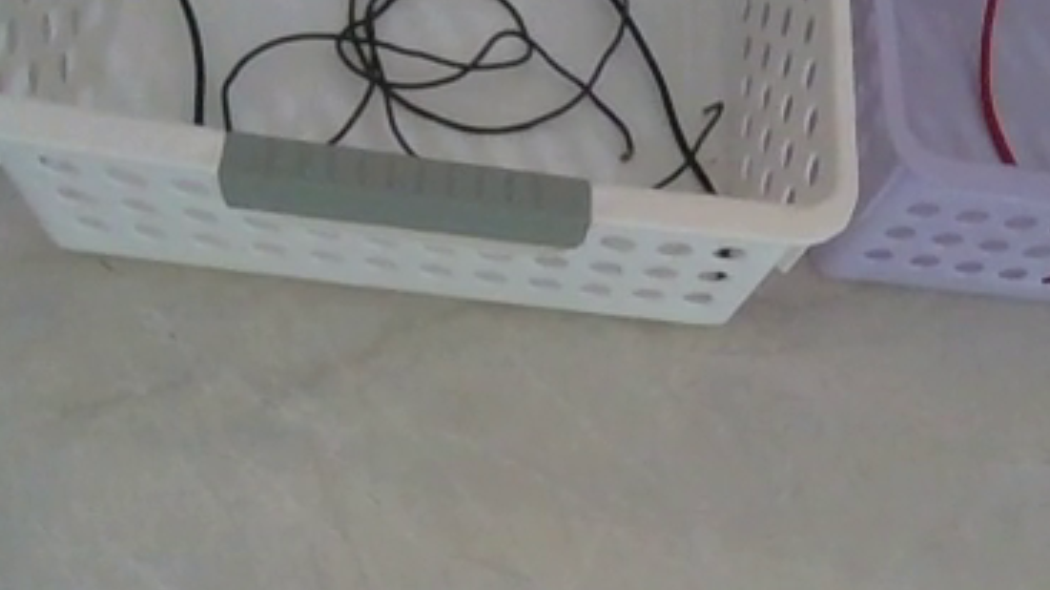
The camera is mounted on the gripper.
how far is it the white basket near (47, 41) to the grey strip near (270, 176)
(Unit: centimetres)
10.0
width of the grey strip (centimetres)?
1.5
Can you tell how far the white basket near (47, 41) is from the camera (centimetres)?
28.7
